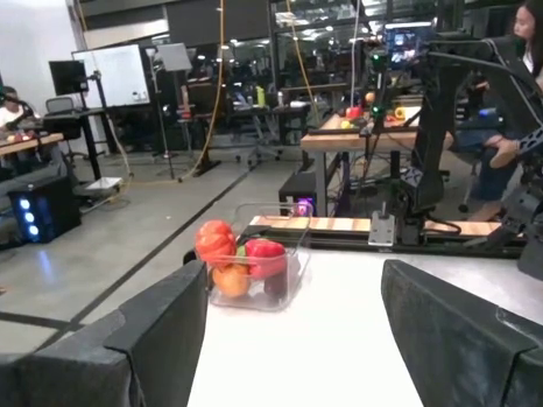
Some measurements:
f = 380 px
Operator: Estimate the red pepper at (265, 251)'s real width, not how big it looks in the image. [cm] Digits only.
Robot: 6
Operator: The red pepper at (265, 251) is how far from the whiteboard at (118, 60) in cm? Digits only.
Robot: 455
Operator: Tell me how far into the scene the whiteboard at (118, 60) sits, measured from the camera. [cm] Digits only.
Robot: 445
